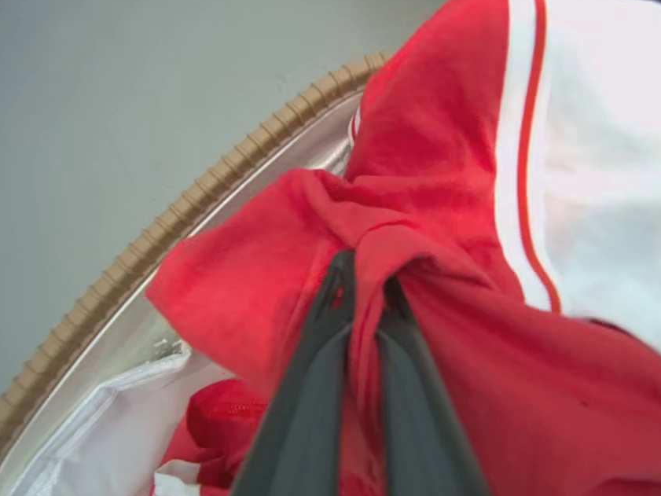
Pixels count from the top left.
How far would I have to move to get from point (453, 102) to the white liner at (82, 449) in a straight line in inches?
about 7.8 in

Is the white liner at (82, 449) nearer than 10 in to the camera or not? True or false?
true

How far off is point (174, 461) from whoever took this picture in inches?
about 7.0 in

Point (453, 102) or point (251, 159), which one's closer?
point (453, 102)

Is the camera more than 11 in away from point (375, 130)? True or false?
false

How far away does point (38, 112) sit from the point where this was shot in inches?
about 12.8 in

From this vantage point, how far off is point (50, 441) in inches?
about 5.9 in

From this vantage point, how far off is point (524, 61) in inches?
about 4.7 in

